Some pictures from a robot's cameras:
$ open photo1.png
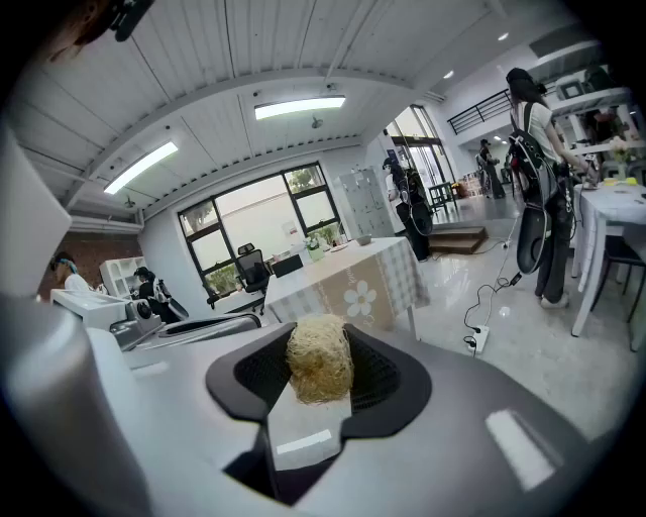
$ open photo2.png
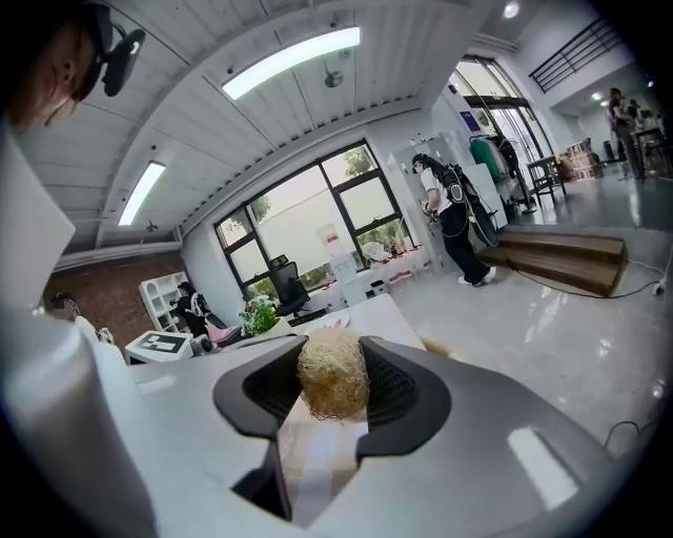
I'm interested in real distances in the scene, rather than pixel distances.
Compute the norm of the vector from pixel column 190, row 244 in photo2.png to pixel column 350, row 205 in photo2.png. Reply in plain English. About 3.51 metres apart.
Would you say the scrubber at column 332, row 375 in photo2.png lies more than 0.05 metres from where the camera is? yes
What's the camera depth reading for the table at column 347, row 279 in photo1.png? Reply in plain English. It's about 0.69 metres away.
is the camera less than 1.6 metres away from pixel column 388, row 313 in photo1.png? yes
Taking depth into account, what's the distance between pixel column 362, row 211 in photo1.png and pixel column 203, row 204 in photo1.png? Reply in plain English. About 3.52 metres apart.
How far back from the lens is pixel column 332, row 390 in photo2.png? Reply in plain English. Approximately 0.08 metres.
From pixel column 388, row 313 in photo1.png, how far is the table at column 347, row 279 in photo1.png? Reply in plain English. 0.34 metres
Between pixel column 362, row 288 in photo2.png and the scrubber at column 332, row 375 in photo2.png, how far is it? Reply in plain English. Just about 2.27 metres.
